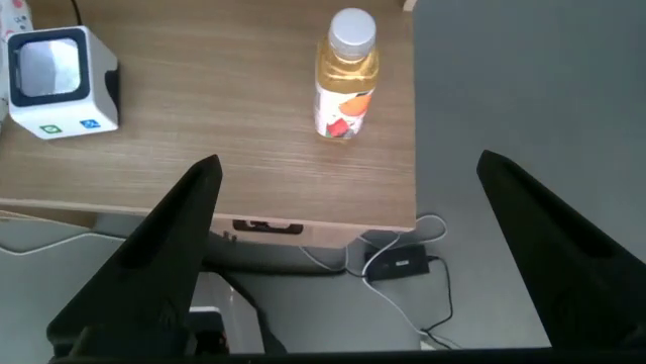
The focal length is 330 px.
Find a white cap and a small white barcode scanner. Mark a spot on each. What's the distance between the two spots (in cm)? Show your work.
White cap: at (352, 31), depth ≈ 26.8 cm
Small white barcode scanner: at (59, 81), depth ≈ 37.5 cm
Difference across the image ≈ 32.5 cm
Depth difference = 37.5 - 26.8 = 10.7 cm
Distance = sqrt(difference across the image^2 + depth difference^2) = sqrt(32.5^2 + 10.7^2) = 34.2 cm
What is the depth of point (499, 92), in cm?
131.5
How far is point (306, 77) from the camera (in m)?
0.459
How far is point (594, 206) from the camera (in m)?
1.217
